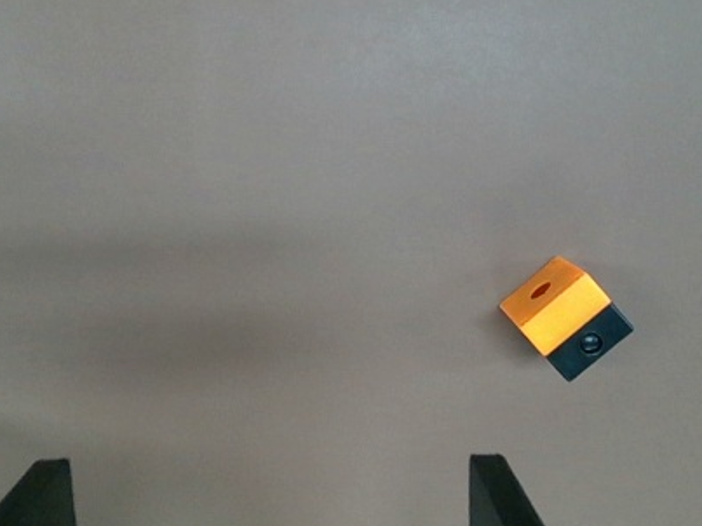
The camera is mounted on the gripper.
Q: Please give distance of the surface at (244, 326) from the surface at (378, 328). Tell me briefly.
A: From the surface at (244, 326) to the surface at (378, 328) it is 12.7 centimeters.
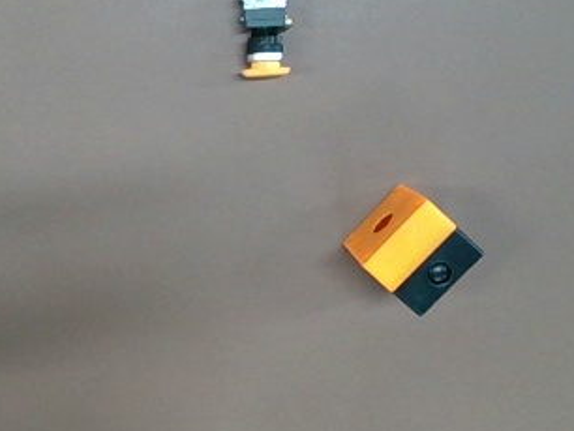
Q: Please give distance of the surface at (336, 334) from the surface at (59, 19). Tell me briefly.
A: From the surface at (336, 334) to the surface at (59, 19) it is 36.5 centimeters.
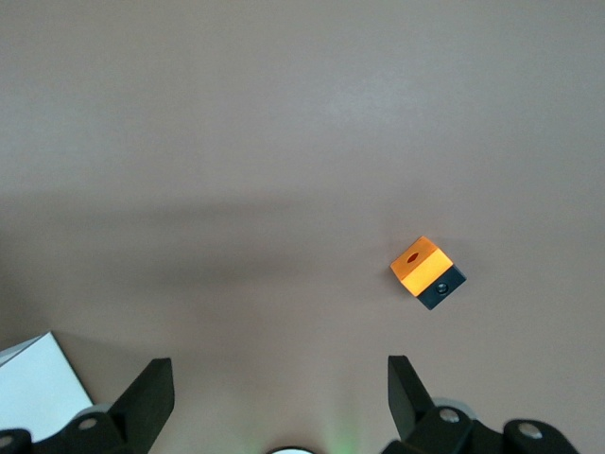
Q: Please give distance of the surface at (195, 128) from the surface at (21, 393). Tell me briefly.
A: From the surface at (195, 128) to the surface at (21, 393) it is 46.7 centimeters.
